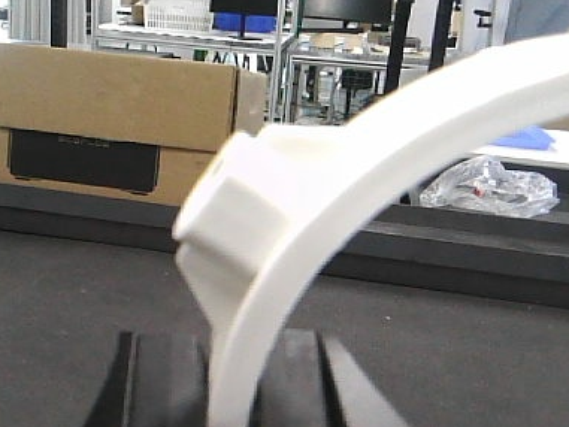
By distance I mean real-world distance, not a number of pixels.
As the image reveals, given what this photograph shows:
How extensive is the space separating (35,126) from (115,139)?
129 millimetres

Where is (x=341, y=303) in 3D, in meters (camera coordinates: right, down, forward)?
(0.074, 0.119, 0.986)

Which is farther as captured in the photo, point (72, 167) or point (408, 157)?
point (72, 167)

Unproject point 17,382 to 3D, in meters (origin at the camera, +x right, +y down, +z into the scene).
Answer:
(-0.264, 0.168, 0.724)

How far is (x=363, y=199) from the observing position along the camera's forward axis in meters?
0.085

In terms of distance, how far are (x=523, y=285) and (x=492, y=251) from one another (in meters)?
0.065

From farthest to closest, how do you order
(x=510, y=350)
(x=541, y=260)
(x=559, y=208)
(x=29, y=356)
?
(x=559, y=208) > (x=541, y=260) > (x=510, y=350) > (x=29, y=356)

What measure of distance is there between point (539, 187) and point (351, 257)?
82.5cm

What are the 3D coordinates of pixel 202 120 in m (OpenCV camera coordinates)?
(-0.119, -0.136, 1.063)

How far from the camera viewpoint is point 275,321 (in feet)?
0.290

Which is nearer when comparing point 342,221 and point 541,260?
point 342,221

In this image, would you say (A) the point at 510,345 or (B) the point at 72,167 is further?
(B) the point at 72,167

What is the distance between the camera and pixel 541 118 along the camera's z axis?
8.5 cm

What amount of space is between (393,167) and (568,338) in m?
0.949

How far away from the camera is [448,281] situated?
3.453 feet

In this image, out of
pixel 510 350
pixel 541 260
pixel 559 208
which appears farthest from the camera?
pixel 559 208

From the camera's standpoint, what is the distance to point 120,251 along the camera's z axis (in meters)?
1.087

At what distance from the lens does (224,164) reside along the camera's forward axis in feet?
0.296

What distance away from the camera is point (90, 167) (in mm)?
1102

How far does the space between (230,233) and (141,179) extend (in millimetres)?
1032

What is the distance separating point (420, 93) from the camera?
9.5 centimetres

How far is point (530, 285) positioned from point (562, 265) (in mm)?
49

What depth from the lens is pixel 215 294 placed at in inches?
3.81
